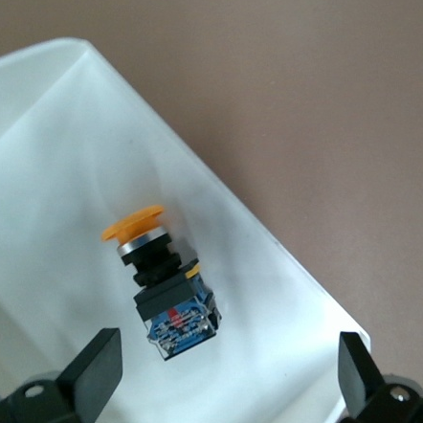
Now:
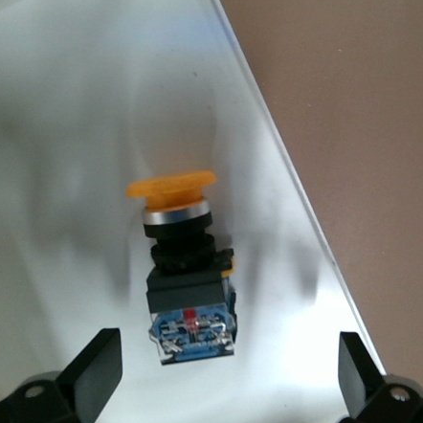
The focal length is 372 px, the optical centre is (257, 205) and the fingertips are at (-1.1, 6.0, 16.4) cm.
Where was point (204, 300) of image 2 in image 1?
[179, 299]
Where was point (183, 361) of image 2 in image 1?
[179, 352]
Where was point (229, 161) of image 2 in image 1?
[175, 193]
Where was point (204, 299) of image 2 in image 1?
[178, 298]
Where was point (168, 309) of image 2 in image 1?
[156, 314]
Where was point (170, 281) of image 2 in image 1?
[150, 292]
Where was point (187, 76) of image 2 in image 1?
[125, 145]
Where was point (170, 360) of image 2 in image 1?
[170, 355]
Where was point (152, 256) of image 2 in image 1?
[134, 279]
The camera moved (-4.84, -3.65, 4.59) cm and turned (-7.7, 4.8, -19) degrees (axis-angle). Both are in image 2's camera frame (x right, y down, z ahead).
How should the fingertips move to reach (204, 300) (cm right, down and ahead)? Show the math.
Same point in image 1: (179, 299)
Lens distortion: small
With the camera's turn undone = (179, 299) rotated by (7.7, -4.8, 19) degrees = (130, 214)
Disparity in y = 214 − 300 = -86 px
Pixels from centre = 214 − 205 = 9 px
Depth = (focal length × move down − pixels from centre × move ahead) / disparity = (372 × (-3.65) − 9 × 4.59) / (-86) = (-1357.8 − 41.31) / (-86) = -1399.11 / (-86) = 16.3 cm
Right of the camera = (x − centre x) × depth / focal length = (204 − 257) × 16.3 / 372 = -2.3 cm
Down from the camera = (y − centre y) × depth / focal length = (300 − 205) × 16.3 / 372 = 4.2 cm
From the fingertips = (right, down, depth) − fingertips = (-2.3, 4.2, 16.3) − (-1.1, 6.0, 16.4) = (-1.2, -1.8, -0.1) cm
Between the fingers? maybe
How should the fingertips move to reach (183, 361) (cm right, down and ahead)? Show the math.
Same point in image 1: (179, 352)
Lens distortion: small
With the camera's turn undone = (179, 352) rotated by (7.7, -4.8, 19) degrees = (115, 263)
Disparity in y = 263 − 361 = -98 px
Pixels from centre = 263 − 205 = 58 px
Depth = (focal length × move down − pixels from centre × move ahead) / disparity = (372 × (-3.65) − 58 × 4.59) / (-98) = (-1357.8 − 266.22) / (-98) = -1624.02 / (-98) = 16.6 cm
Right of the camera = (x − centre x) × depth / focal length = (183 − 257) × 16.6 / 372 = -3.3 cm
Down from the camera = (y − centre y) × depth / focal length = (361 − 205) × 16.6 / 372 = 7.0 cm
From the fingertips = (right, down, depth) − fingertips = (-3.3, 7.0, 16.6) − (-1.1, 6.0, 16.4) = (-2.2, 1.0, 0.2) cm
Between the fingers? maybe
